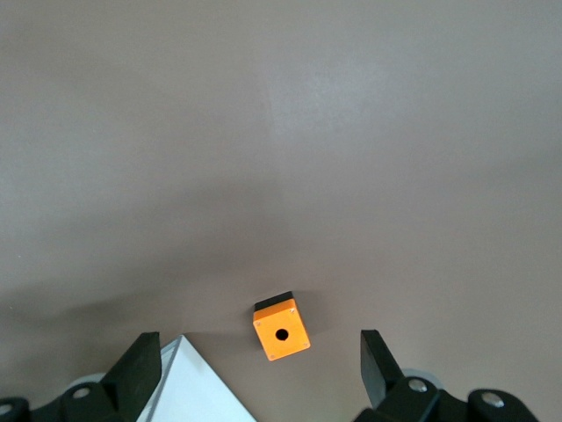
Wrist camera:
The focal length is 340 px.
Relative to the camera, pixel (453,24) sits at a depth of 51.7 centimeters.
The distance separating pixel (26,178) and pixel (453,24) is roughly 71.1 centimeters.
The distance from the camera to pixel (410,248) comes out to 58.9 centimeters.
Seen from the camera, pixel (186,144) lies at a depth of 53.7 centimeters.
